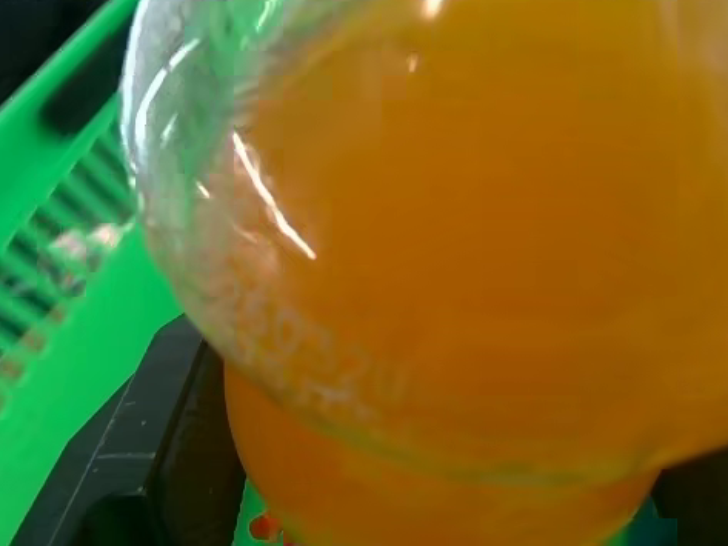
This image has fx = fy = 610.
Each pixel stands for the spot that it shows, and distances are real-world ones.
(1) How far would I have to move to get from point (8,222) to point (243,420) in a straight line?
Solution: It comes to 0.203 metres.
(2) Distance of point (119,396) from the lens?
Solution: 0.069 metres from the camera.
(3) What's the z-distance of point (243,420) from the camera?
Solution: Looks like 0.071 metres.
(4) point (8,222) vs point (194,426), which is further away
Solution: That's point (8,222).
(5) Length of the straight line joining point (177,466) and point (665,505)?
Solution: I get 0.060 metres.
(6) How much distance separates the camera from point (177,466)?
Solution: Somewhere near 0.064 metres.
